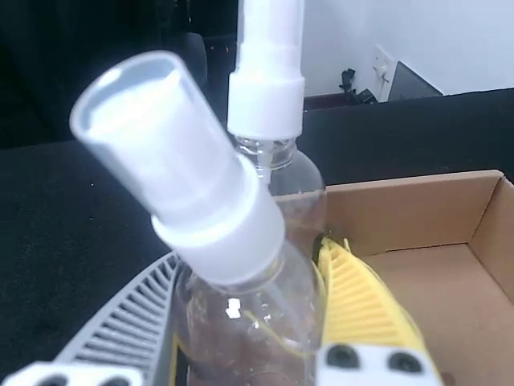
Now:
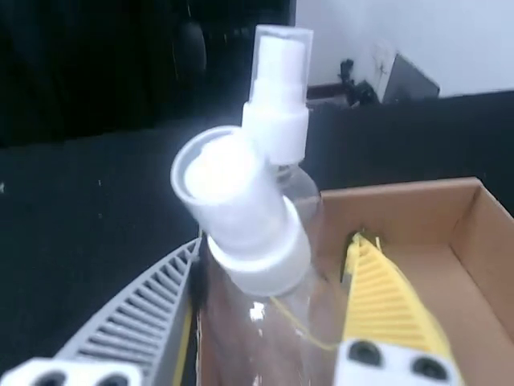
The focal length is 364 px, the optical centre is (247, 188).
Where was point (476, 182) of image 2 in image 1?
[498, 174]
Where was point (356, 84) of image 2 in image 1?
[358, 93]
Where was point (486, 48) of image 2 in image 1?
[489, 53]
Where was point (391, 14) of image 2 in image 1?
[392, 23]
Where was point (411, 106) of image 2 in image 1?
[418, 104]
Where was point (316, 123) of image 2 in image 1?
[320, 122]
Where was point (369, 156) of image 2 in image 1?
[376, 154]
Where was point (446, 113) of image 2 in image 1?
[455, 111]
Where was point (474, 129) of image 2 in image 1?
[486, 126]
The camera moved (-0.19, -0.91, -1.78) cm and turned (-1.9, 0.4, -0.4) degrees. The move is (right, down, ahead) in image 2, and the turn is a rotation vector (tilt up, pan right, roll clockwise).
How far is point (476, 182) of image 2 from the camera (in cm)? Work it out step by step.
Match in image 1: (498, 174)
Lens distortion: small
Corrected for the turn = (498, 174) rotated by (1.9, -0.4, 0.4) degrees = (495, 164)
Parallax in x = 495 − 476 = 19 px
Pixels from centre = 495 − 247 = 248 px
Depth = (focal length × move right − pixels from centre × move ahead) ÷ parallax = (364 × (-0.19) − 248 × (-1.78)) ÷ 19 = (-69.16 − (-441.44)) ÷ 19 = 372.28 ÷ 19 = 19.6 cm
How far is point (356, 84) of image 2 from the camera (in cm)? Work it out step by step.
Match in image 1: (358, 93)
Lens distortion: small
Corrected for the turn = (358, 93) rotated by (1.9, -0.4, 0.4) degrees = (357, 81)
Parallax in y = 81 − 84 = -3 px, too small to triangulate
Estimated depth ≈ 175.0 cm
